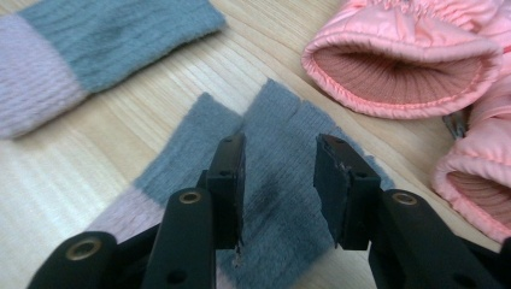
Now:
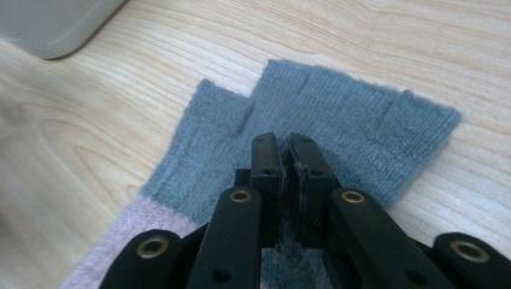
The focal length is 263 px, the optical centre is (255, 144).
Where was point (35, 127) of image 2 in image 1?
out of view
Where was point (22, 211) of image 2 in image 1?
out of view
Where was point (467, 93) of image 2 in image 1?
[263, 13]
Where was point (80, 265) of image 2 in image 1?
out of view
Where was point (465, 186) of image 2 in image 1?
[230, 60]
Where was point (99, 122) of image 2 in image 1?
out of view
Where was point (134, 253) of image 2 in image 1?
on the gripper
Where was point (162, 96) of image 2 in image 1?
out of view
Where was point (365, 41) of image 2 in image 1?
out of view
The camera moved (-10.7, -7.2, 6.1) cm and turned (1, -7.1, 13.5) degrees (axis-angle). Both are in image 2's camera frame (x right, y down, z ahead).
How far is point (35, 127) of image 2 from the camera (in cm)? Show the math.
Same point in image 1: out of view, so can't triangulate
Estimated depth ≈ 17.8 cm
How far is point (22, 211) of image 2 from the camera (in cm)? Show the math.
Same point in image 1: out of view, so can't triangulate
Estimated depth ≈ 15.3 cm
